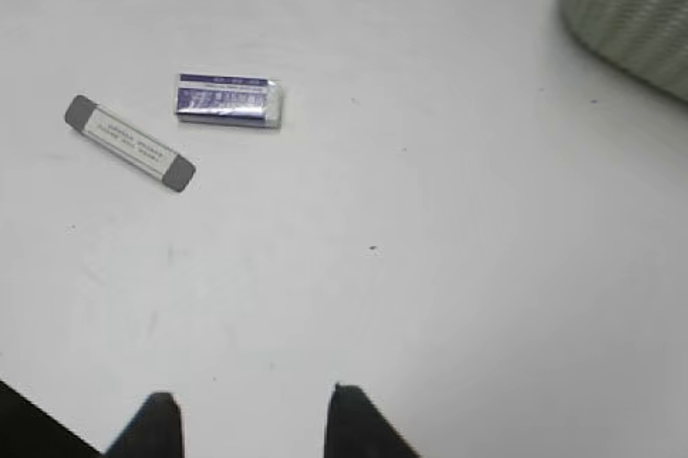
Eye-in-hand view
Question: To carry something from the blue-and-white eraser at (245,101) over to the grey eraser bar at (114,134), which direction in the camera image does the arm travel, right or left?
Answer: Left

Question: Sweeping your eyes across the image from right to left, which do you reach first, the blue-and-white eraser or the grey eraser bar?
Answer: The blue-and-white eraser

